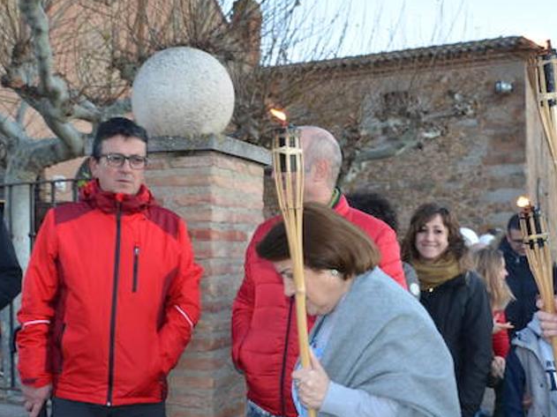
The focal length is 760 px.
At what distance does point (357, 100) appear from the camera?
45.6 ft

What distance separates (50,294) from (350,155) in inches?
367

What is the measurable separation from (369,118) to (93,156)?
37.5 ft

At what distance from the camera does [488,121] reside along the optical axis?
18.2 metres

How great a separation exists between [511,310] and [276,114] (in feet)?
13.0

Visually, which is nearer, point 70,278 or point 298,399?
point 298,399

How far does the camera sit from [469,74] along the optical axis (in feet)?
59.6

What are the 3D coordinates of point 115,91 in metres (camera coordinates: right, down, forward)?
(-2.15, -1.54, 10.49)

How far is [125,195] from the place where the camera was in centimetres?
349

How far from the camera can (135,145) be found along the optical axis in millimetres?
3564

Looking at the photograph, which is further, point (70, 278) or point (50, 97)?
point (50, 97)

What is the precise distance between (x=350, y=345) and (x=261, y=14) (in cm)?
699

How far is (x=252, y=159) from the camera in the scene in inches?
166

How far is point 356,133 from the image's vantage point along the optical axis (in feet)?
40.5

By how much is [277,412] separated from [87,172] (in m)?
2.44

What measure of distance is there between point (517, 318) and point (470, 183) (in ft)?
43.0

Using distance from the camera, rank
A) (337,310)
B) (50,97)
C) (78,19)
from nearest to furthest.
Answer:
(337,310) < (50,97) < (78,19)

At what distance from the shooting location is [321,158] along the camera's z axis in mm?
3449

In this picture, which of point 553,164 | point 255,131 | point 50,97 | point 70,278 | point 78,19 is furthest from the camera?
point 78,19

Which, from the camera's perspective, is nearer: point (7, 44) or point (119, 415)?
point (119, 415)

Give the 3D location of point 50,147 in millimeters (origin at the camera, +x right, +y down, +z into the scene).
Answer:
(-2433, -641, 8502)

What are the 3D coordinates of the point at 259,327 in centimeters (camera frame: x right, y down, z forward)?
(-8, 53, 337)

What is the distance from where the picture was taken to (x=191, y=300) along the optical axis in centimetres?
355
